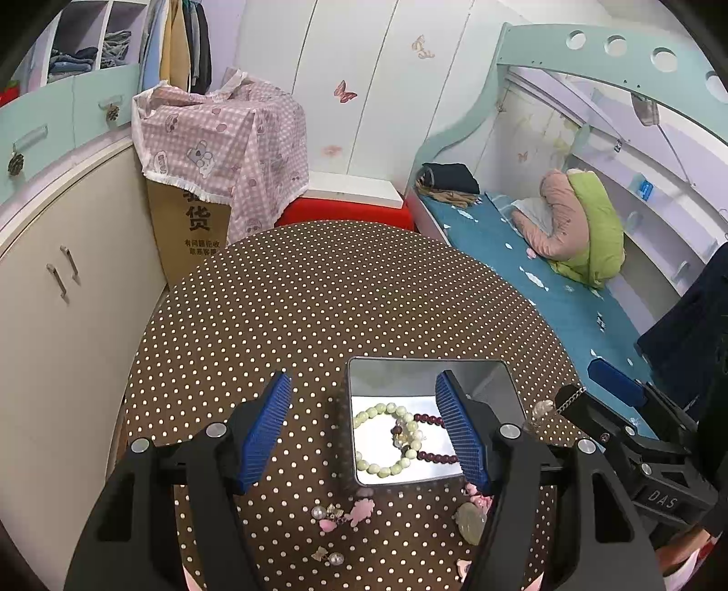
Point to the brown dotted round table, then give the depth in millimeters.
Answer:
[319,291], 345 millimeters

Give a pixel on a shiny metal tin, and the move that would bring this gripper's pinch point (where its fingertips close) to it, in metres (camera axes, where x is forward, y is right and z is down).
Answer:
(496, 391), offset (0.103, 0.122, 0.046)

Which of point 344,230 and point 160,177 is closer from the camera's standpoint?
point 344,230

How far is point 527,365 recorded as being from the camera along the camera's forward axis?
0.329m

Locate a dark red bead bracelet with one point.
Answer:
(430, 457)

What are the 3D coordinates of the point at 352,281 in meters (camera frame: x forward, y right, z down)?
(0.371, -0.016, -0.031)

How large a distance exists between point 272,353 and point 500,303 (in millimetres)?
342

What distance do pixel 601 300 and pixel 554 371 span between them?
1.392 m

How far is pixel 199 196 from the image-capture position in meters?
0.739

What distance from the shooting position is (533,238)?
1.332 metres

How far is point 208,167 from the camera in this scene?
70.3 cm

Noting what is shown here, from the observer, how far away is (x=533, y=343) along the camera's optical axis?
0.362 meters

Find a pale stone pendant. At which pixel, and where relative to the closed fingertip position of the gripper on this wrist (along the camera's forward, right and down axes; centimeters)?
(471,523), offset (4.2, 9.0, 15.1)

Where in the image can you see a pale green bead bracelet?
(368, 467)

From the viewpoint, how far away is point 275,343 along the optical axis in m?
0.276

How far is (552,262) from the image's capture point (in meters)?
1.265

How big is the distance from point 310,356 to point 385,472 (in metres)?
0.134

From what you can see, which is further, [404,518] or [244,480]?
[404,518]

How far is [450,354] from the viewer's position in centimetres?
31.6

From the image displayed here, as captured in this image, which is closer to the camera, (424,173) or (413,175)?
(424,173)

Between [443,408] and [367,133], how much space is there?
165.1 centimetres

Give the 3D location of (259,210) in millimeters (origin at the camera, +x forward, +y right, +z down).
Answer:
(847, -351, -313)
